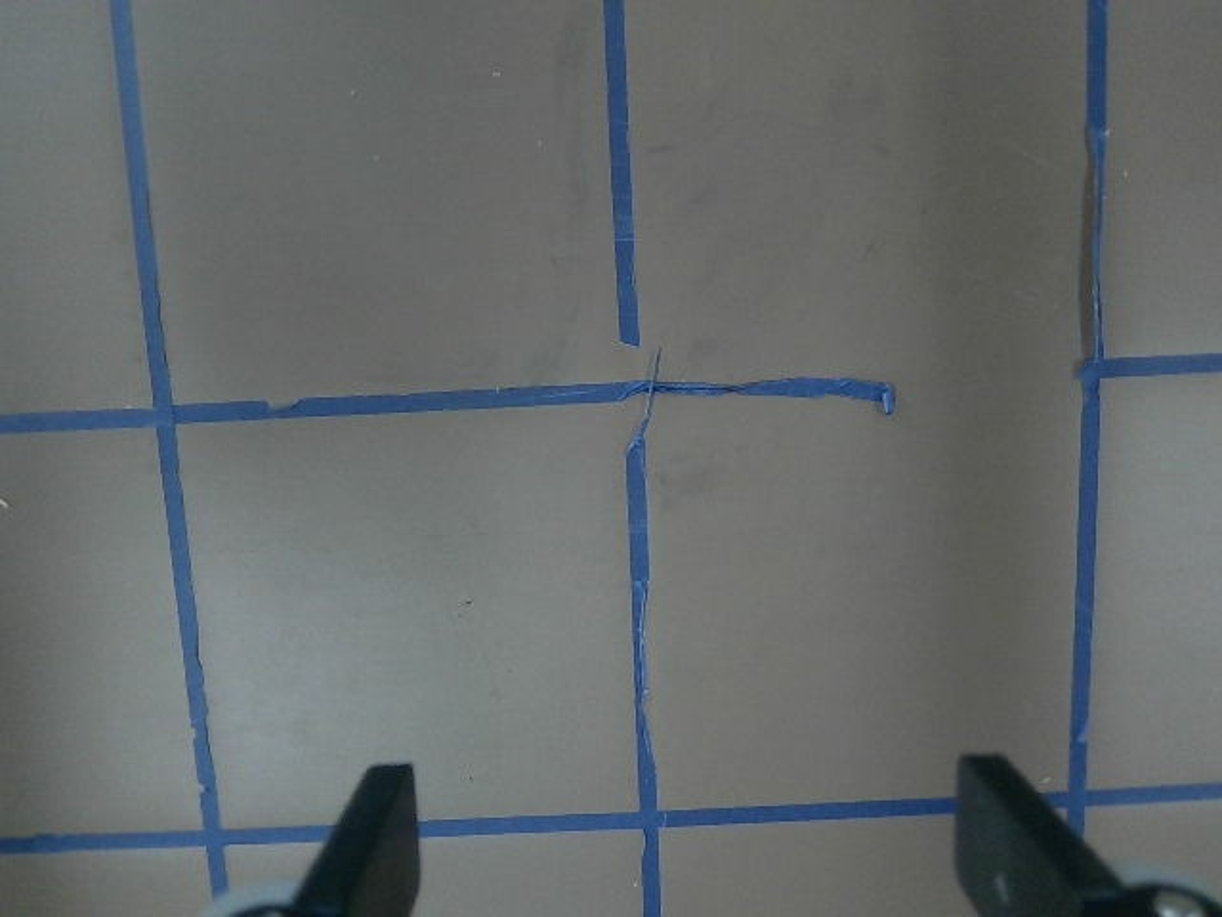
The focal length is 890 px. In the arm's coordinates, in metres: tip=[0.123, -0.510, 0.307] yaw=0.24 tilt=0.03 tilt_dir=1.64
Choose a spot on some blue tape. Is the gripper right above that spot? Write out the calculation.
Blue tape: pixel (631, 333)
Where the gripper would land: (640, 524)
Gap right in the image ≈ -0.002 m
Gap up in the image ≈ 0.099 m
Image right, in the arm's axes = (cos(yaw), sin(yaw)) = (cos(0.24), sin(0.24)) = (0.971, 0.238)
Image up, in the arm's axes = (-sin(yaw), cos(yaw)) = (-0.238, 0.971)
Move = gap right × image right + gap up × image up = -0.002 × (0.971, 0.238) + 0.099 × (-0.238, 0.971) = (-0.026, 0.096) m
Goal = tip + move = (0.123, -0.510) + (-0.026, 0.096) = (0.097, -0.414) m
Distance to move = √((-0.026)² + 0.096²) = 0.099 m
Lined up (within 0.02 m)? 0.099 ≥ 0.02, so no
